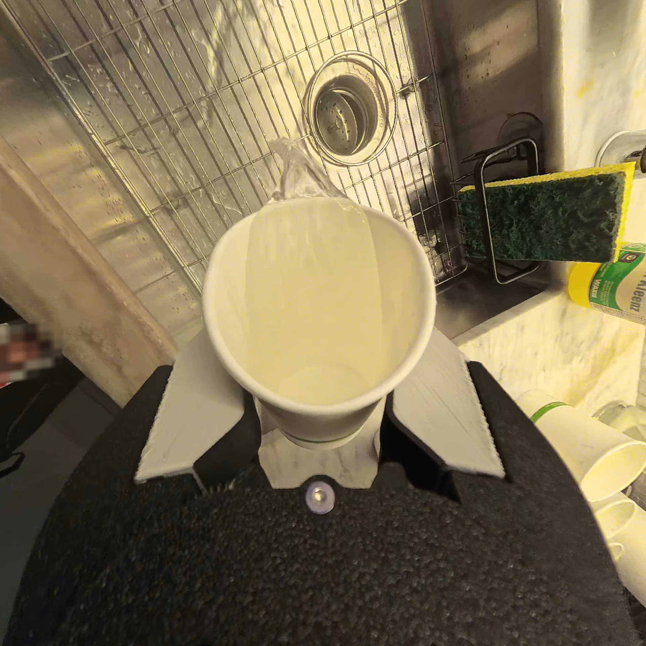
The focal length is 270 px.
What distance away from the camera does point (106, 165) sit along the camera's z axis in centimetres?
32.6

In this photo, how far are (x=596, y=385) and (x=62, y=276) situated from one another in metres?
0.66

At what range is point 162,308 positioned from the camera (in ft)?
1.29

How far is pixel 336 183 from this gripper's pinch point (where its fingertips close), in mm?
303

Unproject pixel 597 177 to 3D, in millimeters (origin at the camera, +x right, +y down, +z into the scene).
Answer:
(238, -126, 235)

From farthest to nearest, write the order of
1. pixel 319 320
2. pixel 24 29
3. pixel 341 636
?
pixel 24 29 → pixel 319 320 → pixel 341 636

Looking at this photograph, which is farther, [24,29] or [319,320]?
[24,29]

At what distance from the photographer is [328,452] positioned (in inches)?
13.80

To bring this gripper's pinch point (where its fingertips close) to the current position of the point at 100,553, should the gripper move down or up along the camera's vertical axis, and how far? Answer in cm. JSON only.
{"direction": "down", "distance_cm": 5.5}

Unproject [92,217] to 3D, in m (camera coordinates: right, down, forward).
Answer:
(-0.286, -0.130, 0.336)

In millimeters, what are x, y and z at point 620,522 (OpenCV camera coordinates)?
(397, 267, 362)

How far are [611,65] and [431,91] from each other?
0.18m

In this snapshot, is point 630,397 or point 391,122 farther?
point 630,397

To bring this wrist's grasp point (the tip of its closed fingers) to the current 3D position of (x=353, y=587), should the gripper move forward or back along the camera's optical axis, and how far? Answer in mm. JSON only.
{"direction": "back", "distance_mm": 111}

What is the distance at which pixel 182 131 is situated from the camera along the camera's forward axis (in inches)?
13.07

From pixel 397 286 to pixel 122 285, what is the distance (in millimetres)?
245

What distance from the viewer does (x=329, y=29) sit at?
320 mm

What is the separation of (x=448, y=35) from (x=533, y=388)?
460 millimetres

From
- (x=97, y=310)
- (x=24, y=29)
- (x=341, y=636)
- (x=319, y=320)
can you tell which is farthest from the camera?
(x=24, y=29)

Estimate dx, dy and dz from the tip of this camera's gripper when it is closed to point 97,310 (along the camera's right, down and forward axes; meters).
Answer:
(-0.191, 0.004, 0.077)

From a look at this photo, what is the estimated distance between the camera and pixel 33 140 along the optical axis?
0.30m

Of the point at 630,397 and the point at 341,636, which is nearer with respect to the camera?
the point at 341,636

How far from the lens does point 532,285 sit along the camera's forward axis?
36.1 cm

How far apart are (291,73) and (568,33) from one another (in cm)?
27.2

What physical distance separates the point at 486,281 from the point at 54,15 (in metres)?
0.60

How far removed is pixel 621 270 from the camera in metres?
0.27

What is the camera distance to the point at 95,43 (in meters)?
0.29
